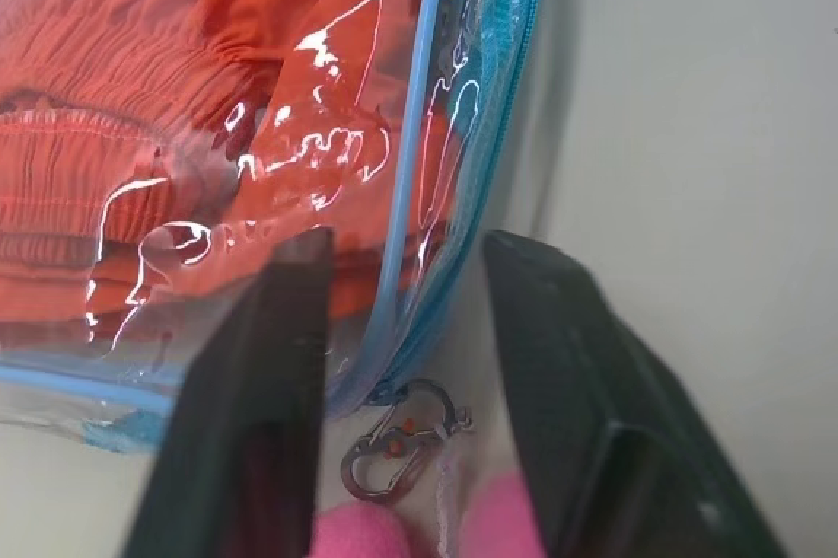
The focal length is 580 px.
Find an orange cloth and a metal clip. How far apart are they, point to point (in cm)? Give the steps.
Orange cloth: at (153, 3), depth ≈ 15.0 cm
Metal clip: at (398, 442), depth ≈ 14.2 cm
Offset in the image plane ≈ 12.9 cm
Depth offset = 15.0 - 14.2 = 0.8 cm
Total distance = sqrt(offset in the image plane^2 + depth offset^2) = sqrt(12.9^2 + 0.8^2) = 12.9 cm
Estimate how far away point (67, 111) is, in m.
0.145
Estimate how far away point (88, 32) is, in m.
0.154
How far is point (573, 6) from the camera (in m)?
0.166
